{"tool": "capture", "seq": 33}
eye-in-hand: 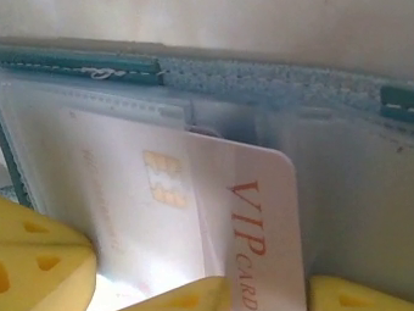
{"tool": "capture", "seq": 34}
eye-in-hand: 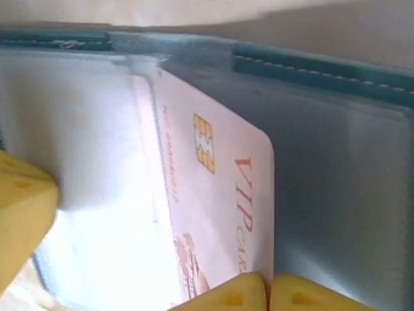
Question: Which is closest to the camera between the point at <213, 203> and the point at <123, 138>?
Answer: point at <213, 203>

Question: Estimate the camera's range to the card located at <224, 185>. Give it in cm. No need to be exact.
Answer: 10

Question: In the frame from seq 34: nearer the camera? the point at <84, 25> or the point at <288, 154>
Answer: point at <288, 154>

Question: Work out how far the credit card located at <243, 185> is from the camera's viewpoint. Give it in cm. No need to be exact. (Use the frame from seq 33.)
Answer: 8

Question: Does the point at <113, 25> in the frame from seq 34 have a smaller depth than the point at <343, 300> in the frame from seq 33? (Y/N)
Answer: N

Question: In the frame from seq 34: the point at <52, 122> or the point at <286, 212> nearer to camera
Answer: point at <286, 212>

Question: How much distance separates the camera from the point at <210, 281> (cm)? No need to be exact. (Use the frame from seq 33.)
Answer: 9

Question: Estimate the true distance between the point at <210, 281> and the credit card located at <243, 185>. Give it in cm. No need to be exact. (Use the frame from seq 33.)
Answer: 2

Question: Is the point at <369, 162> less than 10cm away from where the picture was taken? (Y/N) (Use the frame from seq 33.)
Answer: Y

